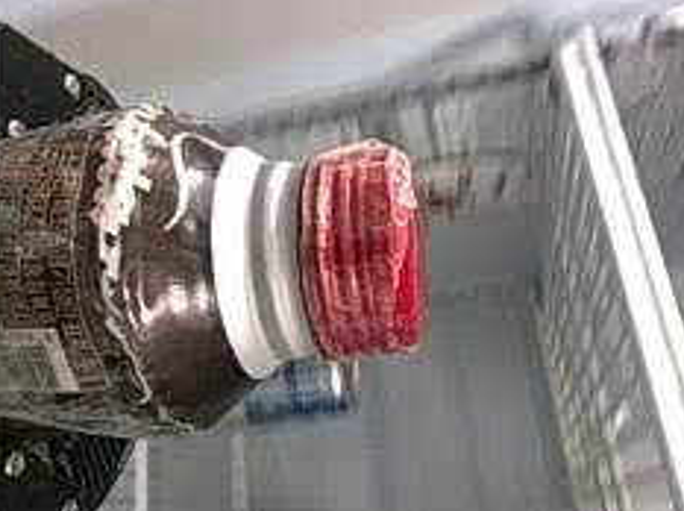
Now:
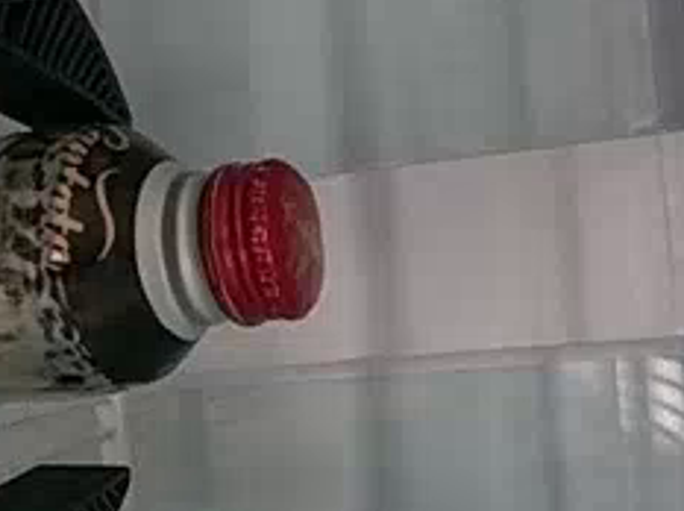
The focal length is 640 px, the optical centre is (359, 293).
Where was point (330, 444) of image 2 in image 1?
out of view
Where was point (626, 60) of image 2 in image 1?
[530, 471]
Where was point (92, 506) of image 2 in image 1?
on the gripper
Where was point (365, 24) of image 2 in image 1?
[392, 448]
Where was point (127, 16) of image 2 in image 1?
[262, 438]
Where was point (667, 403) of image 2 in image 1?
out of view
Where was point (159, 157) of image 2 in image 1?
out of view
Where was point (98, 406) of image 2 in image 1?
out of view
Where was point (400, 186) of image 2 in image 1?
out of view
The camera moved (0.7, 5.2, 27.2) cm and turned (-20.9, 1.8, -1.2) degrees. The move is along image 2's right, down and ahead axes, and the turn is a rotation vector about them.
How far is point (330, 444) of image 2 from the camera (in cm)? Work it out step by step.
Same point in image 1: out of view, so can't triangulate
Depth ≈ 30.6 cm
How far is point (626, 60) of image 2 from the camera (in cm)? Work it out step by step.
Same point in image 1: (530, 471)
Lens distortion: small
Corrected for the turn = (530, 471) rotated by (20.9, -1.8, 1.2) degrees = (502, 236)
Disparity in y = 236 − 60 = 176 px
Pixels from centre = 236 − 293 = -57 px
Depth = (focal length × move down − pixels from centre × move ahead) / disparity = (640 × 5.2 − (-57) × 27.2) / 176 = (3328 − (-1550.4)) / 176 = 4878.4 / 176 = 27.7 cm
